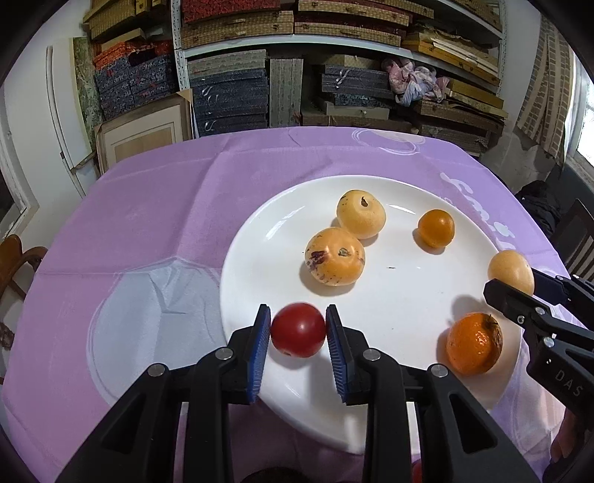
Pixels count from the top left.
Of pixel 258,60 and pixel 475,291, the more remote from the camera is pixel 258,60.
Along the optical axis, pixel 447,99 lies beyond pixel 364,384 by 0.764 metres.
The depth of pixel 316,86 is 0.990 metres.
